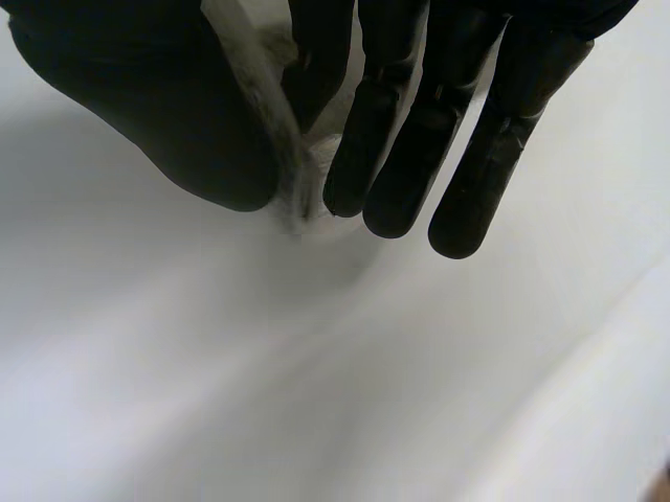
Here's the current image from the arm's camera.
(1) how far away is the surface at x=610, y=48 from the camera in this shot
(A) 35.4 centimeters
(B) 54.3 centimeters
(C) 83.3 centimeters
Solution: A
